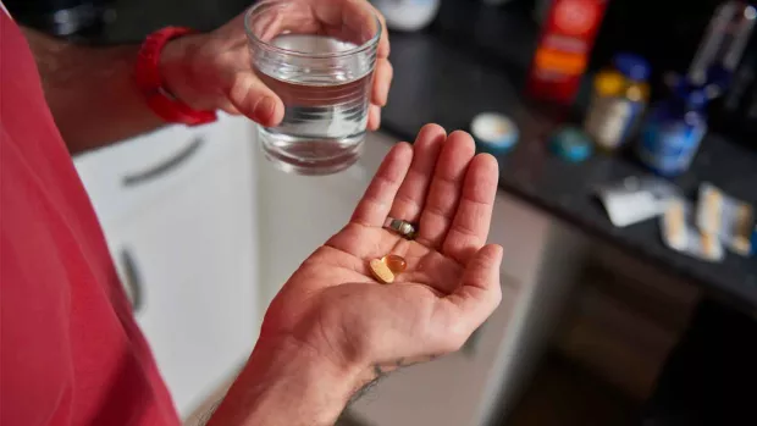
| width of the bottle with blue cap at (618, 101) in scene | 5.3 centimetres. |
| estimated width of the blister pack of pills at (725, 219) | 4.6 centimetres. |
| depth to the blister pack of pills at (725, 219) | 101.6 centimetres. |
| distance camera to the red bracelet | 85.3 centimetres. |
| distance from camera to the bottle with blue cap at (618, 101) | 105.2 centimetres. |
